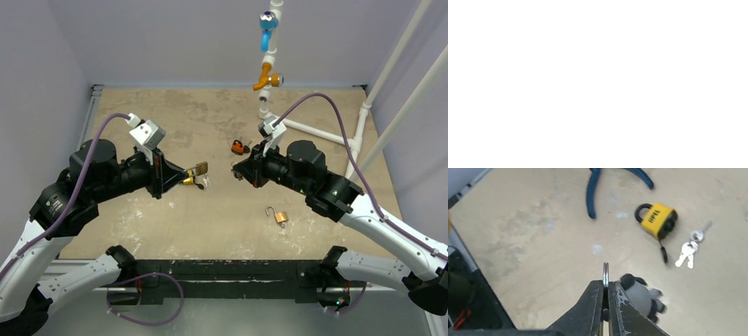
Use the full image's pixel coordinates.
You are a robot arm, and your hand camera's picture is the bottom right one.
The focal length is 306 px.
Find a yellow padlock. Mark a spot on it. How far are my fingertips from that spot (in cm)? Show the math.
Where the fingertips would meet: at (606, 291), depth: about 14.8 cm
Yellow padlock: at (657, 220), depth: about 44.6 cm
Ahead = object depth - fingertip depth = 44.6 - 14.8 = 29.8 cm
Right of the fingertips: about 7.1 cm
Down from the fingertips: about -5.1 cm
Total distance = sqrt(ahead^2 + right^2 + down^2) = sqrt(29.8^2 + 7.1^2 + (-5.1)^2) = 31.1 cm
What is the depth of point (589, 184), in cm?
53.4
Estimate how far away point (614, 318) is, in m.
0.095
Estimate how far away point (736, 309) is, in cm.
38.8
